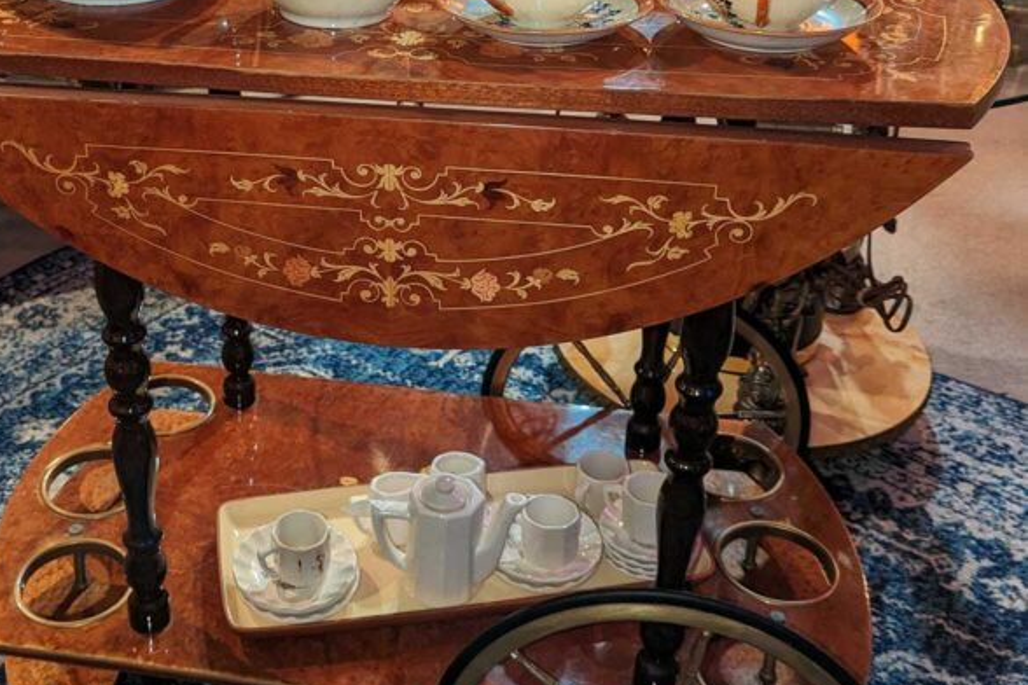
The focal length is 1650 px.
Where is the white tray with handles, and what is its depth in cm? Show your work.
Pixel: (371, 565)
Edge pixels: (221, 568), (630, 575)
Apparent span = √((630 - 221)² + (575 - 568)²) = 409 px
Real span ≈ 33.5 cm
Depth = focal length × real span / apparent span = 1650 × 33.5 / 409 = 135.1 cm
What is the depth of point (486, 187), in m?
1.07
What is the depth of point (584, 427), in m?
1.54
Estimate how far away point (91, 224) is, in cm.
113.3
